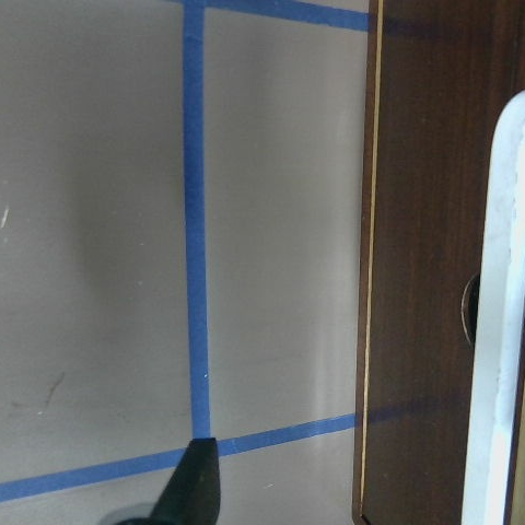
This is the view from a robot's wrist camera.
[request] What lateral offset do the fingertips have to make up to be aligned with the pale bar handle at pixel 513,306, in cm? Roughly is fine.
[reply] right by 4
